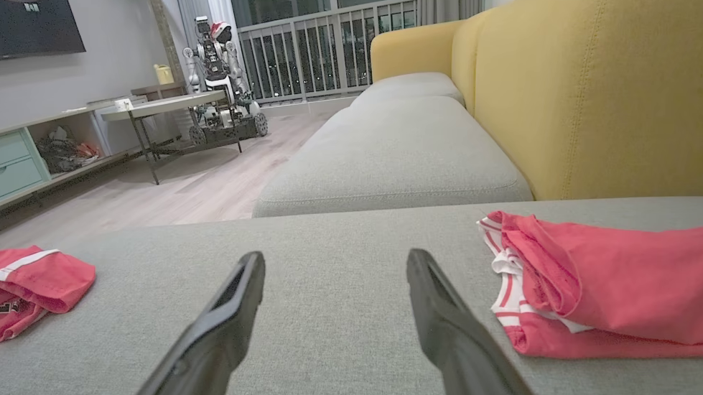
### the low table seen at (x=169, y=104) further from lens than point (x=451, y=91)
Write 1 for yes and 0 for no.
1

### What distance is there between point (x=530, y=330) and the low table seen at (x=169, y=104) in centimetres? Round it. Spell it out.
Two hundred forty-four centimetres.

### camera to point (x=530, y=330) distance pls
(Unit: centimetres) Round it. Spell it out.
Twenty-four centimetres.

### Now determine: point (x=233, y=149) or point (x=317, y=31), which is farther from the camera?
Point (x=317, y=31).

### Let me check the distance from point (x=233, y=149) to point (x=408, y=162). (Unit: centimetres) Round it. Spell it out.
Two hundred forty-five centimetres.

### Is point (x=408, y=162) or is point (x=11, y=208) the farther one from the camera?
Point (x=11, y=208).

